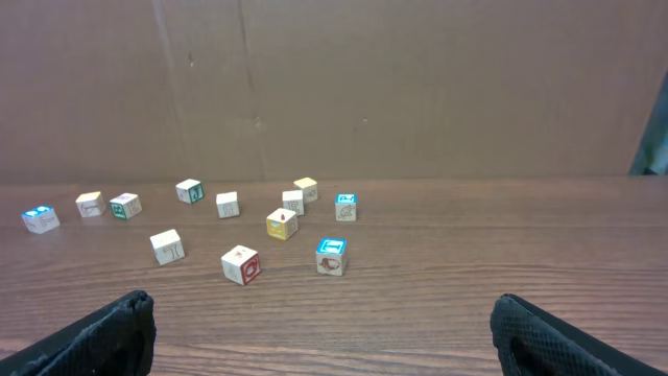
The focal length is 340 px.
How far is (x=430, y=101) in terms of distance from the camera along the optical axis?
0.572m

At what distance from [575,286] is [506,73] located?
1.135ft

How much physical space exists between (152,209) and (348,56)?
413mm

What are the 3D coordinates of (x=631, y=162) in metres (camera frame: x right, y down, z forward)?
(0.532, -0.043, 0.593)

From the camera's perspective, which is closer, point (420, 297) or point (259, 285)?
point (420, 297)

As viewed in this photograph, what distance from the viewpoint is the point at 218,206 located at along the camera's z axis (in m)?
0.515

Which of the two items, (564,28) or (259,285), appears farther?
(564,28)

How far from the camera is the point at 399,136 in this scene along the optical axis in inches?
23.69

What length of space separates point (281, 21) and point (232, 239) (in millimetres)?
348

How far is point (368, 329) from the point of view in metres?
0.318

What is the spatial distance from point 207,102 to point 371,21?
1.027 ft

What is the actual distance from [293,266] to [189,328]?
5.11 inches

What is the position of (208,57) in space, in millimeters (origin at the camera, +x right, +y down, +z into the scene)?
(-207, -218, 570)

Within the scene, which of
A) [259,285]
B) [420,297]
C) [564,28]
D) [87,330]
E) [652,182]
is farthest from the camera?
[652,182]

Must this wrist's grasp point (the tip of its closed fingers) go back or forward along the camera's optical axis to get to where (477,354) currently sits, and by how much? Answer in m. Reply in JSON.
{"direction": "forward", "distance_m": 0.193}

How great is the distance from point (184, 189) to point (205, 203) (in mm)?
41

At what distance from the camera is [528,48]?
1.719 feet

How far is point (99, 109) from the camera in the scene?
0.631 m

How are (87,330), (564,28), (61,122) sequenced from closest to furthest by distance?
(87,330)
(564,28)
(61,122)

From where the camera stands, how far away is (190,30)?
1.815 ft

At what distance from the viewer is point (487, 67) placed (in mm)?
541

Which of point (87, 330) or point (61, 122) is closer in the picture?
point (87, 330)

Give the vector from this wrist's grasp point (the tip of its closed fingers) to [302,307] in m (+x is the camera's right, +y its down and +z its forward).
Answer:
(-0.029, 0.090, 0.254)

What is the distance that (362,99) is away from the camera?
58.0 centimetres

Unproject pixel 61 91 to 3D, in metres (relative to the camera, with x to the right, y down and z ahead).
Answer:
(-0.503, -0.178, 0.625)

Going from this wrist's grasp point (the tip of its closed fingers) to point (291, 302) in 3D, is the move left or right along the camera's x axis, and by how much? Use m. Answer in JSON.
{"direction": "left", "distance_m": 0.041}

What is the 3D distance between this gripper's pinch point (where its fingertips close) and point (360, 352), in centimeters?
23.1
